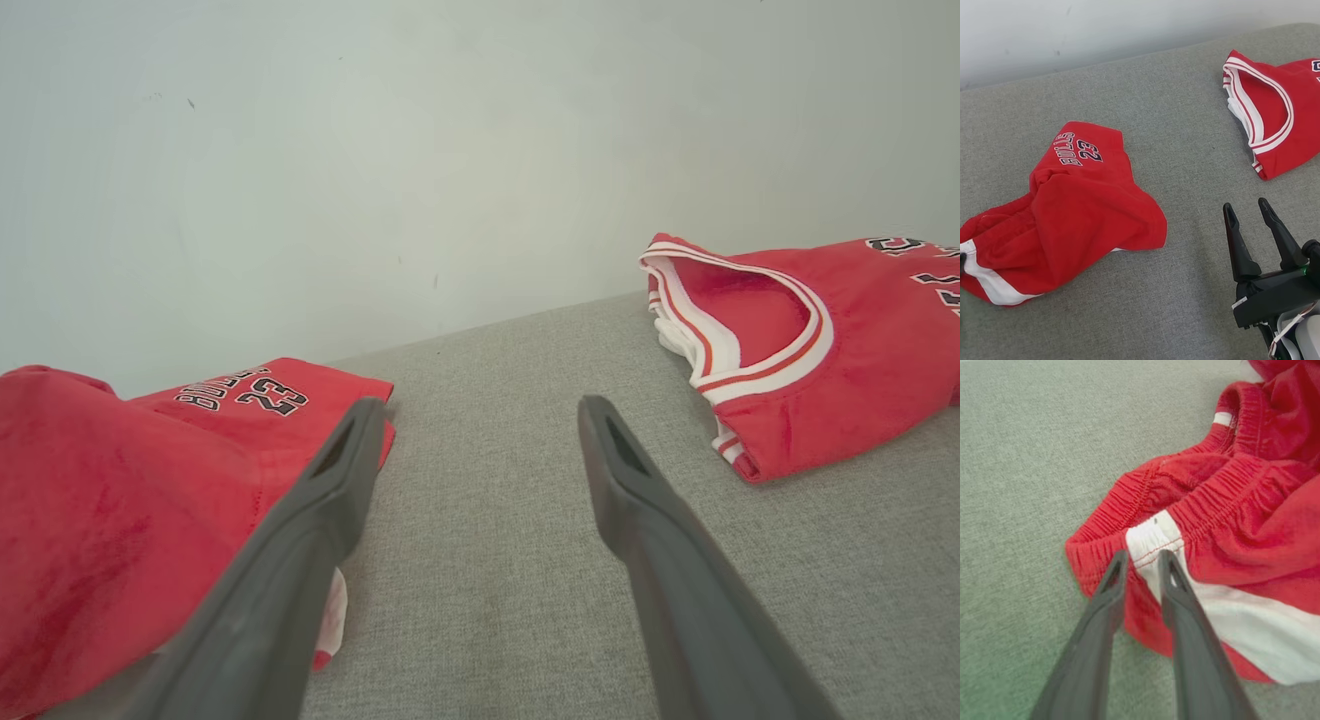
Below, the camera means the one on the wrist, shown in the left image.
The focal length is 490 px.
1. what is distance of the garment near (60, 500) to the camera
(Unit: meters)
0.179
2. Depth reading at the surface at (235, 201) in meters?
0.520
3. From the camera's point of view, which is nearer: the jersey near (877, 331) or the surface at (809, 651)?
surface at (809, 651)
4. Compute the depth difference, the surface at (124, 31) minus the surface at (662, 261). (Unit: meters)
0.133
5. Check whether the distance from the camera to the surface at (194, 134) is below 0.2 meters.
nope
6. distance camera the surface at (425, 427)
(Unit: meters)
0.291
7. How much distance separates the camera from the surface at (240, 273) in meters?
0.559
